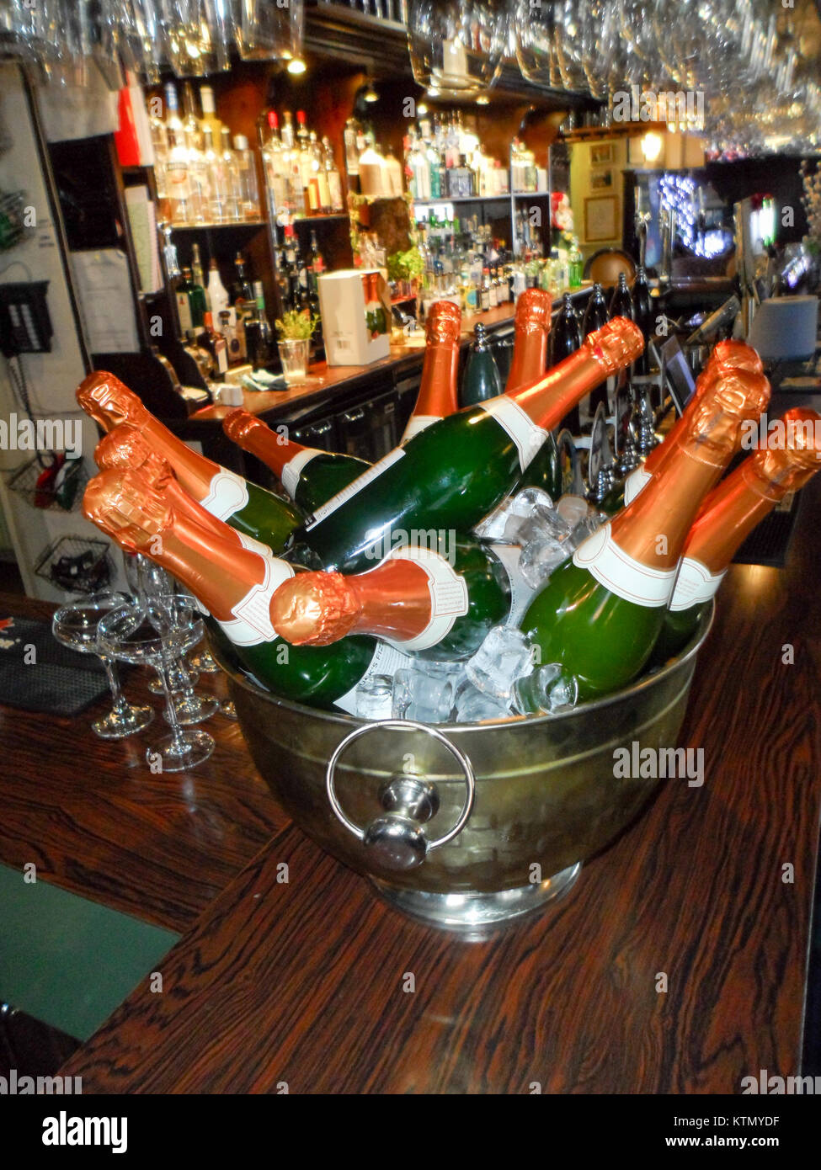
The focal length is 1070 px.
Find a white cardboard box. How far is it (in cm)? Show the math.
Location: (350, 318)
Edges: (343, 269), (359, 364)
Size in the image = √((359 - 343)² + (364 - 269)²) = 96 px
Physical size ≈ 23.1 cm
Depth = focal length × physical size / size in the image = 1070 × 23.1 / 96 = 257.5 cm
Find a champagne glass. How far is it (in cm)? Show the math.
Location: (161, 651)
Edges: (146, 605), (184, 768)
Size in the image = √((184 - 146)² + (768 - 605)²) = 167 px
Physical size ≈ 14.6 cm
Depth = focal length × physical size / size in the image = 1070 × 14.6 / 167 = 93.5 cm
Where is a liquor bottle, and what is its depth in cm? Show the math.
Location: (458, 461)
Edges: (308, 561), (641, 337)
Size in the image = √((641 - 308)² + (561 - 337)²) = 401 px
Physical size ≈ 30.1 cm
Depth = focal length × physical size / size in the image = 1070 × 30.1 / 401 = 80.3 cm
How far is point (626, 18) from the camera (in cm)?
113.3
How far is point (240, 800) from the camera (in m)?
0.85
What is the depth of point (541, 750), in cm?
59.3
